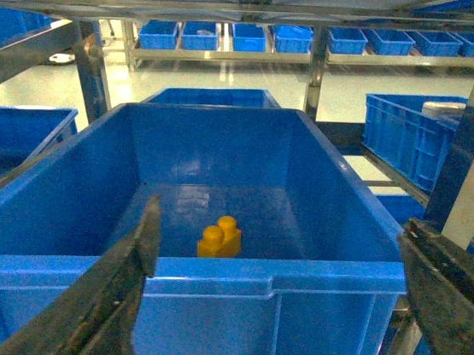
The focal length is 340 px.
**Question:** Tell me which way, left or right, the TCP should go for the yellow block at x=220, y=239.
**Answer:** left

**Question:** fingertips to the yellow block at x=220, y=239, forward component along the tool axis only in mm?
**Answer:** 269 mm

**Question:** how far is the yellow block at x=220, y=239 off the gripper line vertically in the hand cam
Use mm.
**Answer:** down by 261 mm

